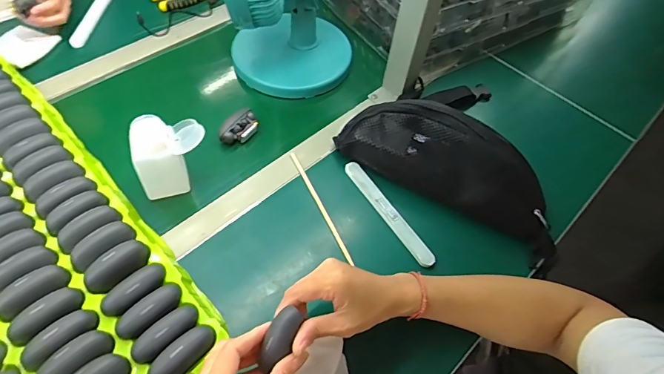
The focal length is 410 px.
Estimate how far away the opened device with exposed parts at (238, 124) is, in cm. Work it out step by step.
Edges: (220, 141), (255, 115)
Physical span ~ 6.2 cm
Apparent span = sqrt((255 - 220)**2 + (141 - 115)**2) = 44 px
Depth = focal length * physical span / apparent span = 410 * 6.2 / 44 = 57.8 cm
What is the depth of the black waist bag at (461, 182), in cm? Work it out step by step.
Edges: (345, 126), (555, 259)
Physical span ~ 31.6 cm
Apparent span = sqrt((555 - 345)**2 + (259 - 126)**2) = 249 px
Depth = focal length * physical span / apparent span = 410 * 31.6 / 249 = 52.0 cm
